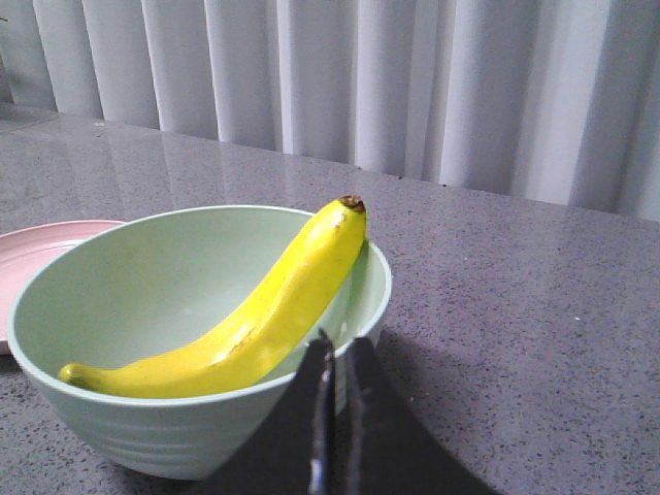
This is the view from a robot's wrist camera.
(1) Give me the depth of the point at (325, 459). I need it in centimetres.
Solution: 6.9 centimetres
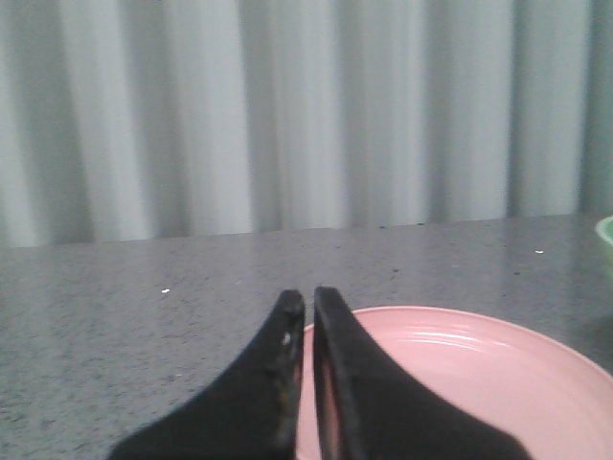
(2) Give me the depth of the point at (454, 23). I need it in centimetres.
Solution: 67.2 centimetres
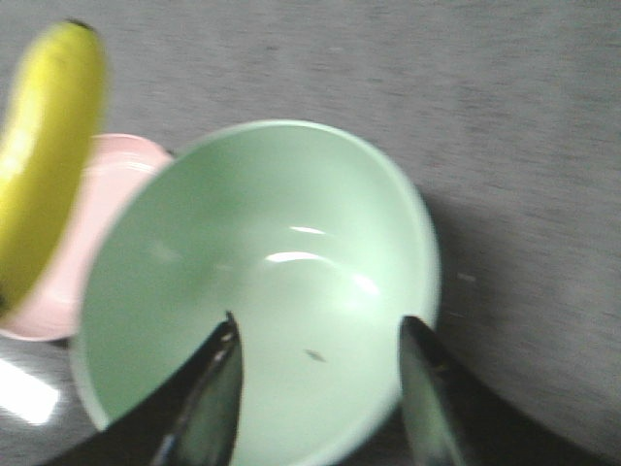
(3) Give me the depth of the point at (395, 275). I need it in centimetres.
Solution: 27.2 centimetres
